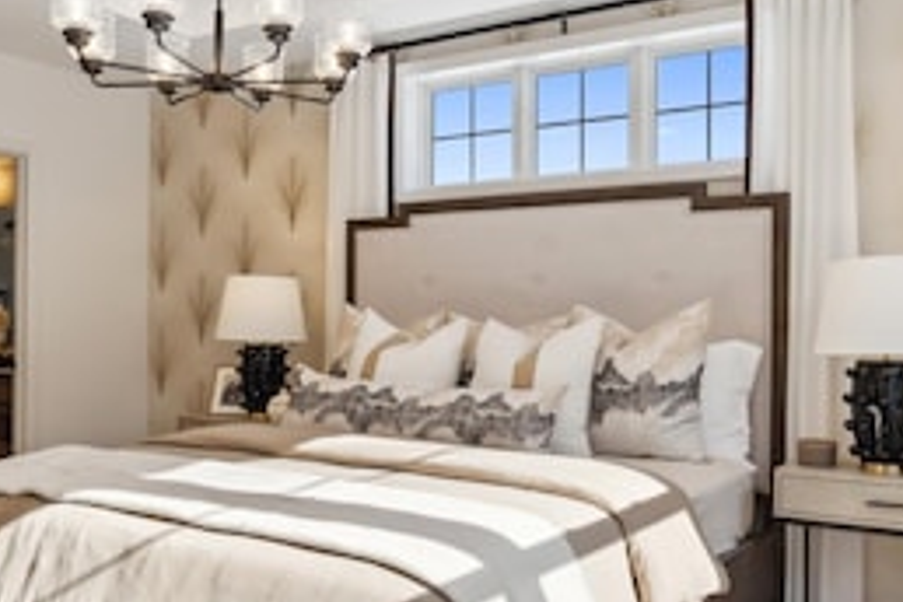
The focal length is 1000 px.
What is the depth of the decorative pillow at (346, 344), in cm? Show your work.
Endpoints: (354, 304), (339, 374)
Actual span ≈ 30.5 cm
Apparent span = √((354 - 339)² + (374 - 304)²) = 72 px
Depth = focal length · actual span / apparent span = 1000 · 30.5 / 72 = 423.6 cm
